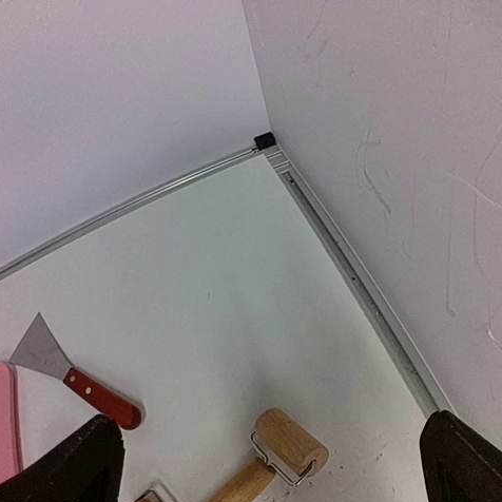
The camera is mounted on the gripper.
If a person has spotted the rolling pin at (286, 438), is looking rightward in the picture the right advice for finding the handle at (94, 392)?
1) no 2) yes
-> 1) no
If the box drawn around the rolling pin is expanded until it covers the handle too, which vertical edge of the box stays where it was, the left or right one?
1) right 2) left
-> 1) right
